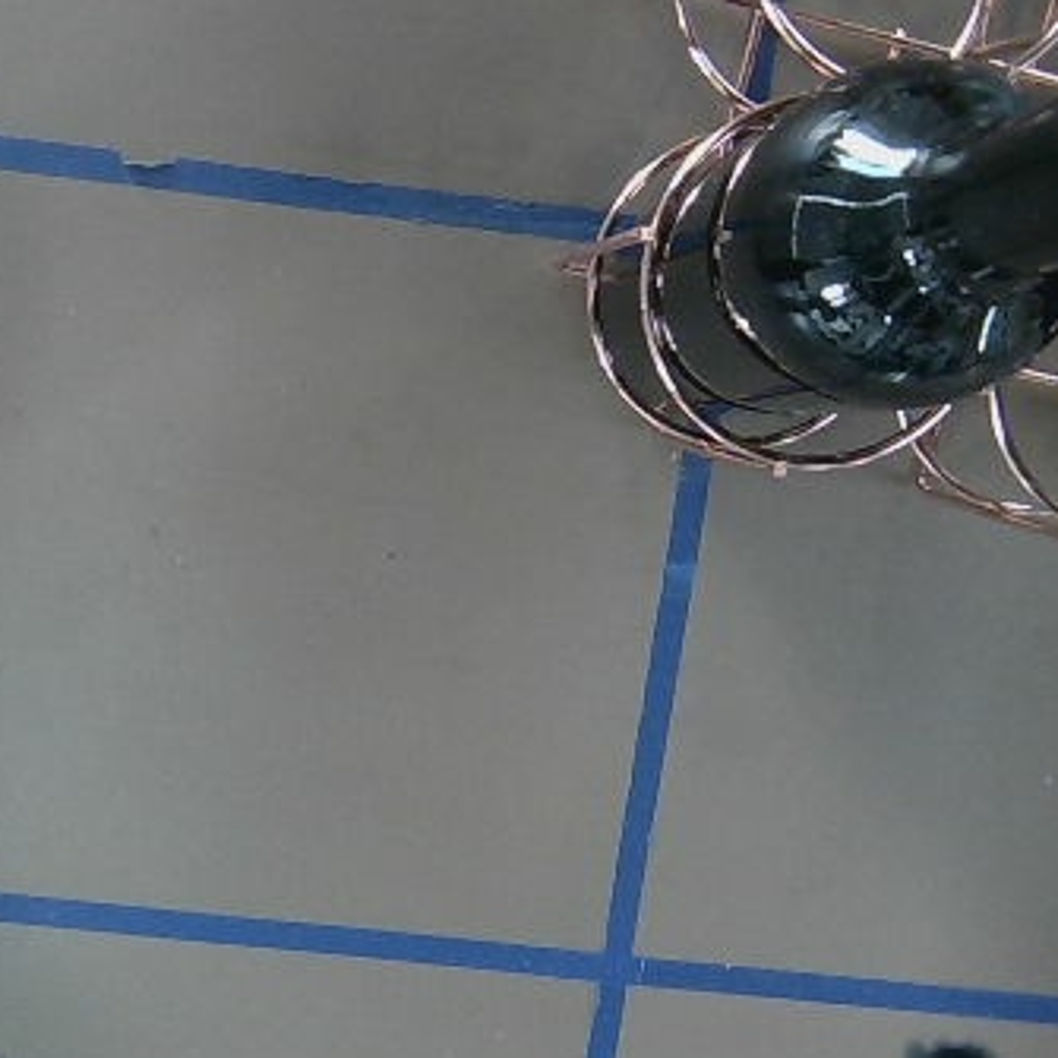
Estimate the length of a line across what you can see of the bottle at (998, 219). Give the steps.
Physical span ≈ 6.1 cm
Endpoints: (919, 61), (1055, 332)
Apparent span = √((1055 - 919)² + (332 - 61)²) = 303 px
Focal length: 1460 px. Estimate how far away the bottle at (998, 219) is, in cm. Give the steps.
Depth = focal length × physical span / apparent span = 1460 × 6.1 / 303 = 29.4 cm
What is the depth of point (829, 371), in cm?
30.2
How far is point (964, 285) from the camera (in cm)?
27.1
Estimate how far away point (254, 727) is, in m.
0.47
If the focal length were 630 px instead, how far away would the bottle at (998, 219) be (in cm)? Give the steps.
Depth = focal length × physical span / apparent span = 630 × 6.1 / 303 = 12.7 cm
